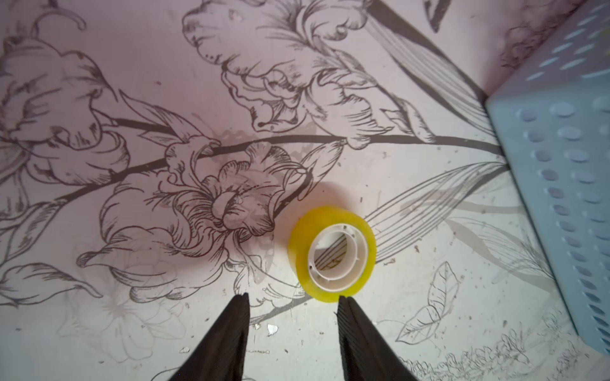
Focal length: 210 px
Tell me the horizontal and vertical moves to align the end effector with the light blue storage box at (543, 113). No need to be exact.
Along its own axes, the gripper should go toward the light blue storage box by 14 cm to the right and 7 cm up.

How far am I from the small yellow tape roll, measured at the fingertips? No need to be exact.
The separation between the fingertips and the small yellow tape roll measures 5 cm.

How far in front of the end effector tip, along its axis, is the light blue storage box? No need to be exact.
Ignoring sideways offset, the light blue storage box is ahead of the fingertips along the approach axis by 7 cm.

